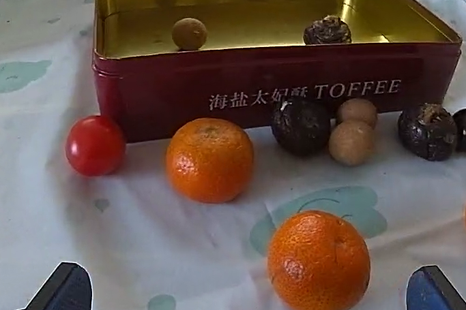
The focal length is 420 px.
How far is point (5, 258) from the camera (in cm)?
16.1
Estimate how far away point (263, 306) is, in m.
0.160
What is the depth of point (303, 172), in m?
0.219
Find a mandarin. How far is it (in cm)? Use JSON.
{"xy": [208, 159], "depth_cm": 18.2}
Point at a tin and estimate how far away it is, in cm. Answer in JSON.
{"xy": [277, 91], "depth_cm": 23.2}
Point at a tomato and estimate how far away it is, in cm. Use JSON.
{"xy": [95, 145], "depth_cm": 19.2}
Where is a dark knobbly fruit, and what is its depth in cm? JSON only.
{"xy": [327, 31], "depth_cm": 30.2}
